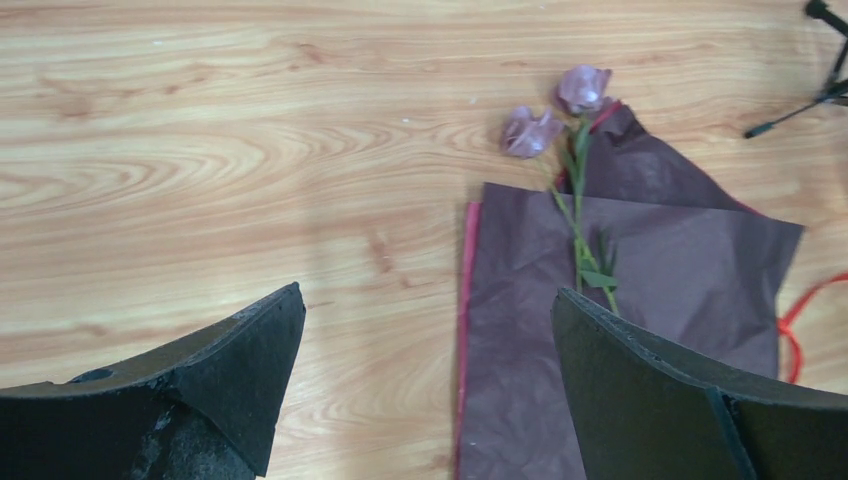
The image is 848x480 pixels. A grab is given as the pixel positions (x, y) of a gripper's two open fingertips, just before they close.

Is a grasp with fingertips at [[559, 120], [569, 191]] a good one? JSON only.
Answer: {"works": false, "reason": "slips"}

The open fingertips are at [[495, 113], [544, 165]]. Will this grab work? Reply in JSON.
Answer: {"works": true}

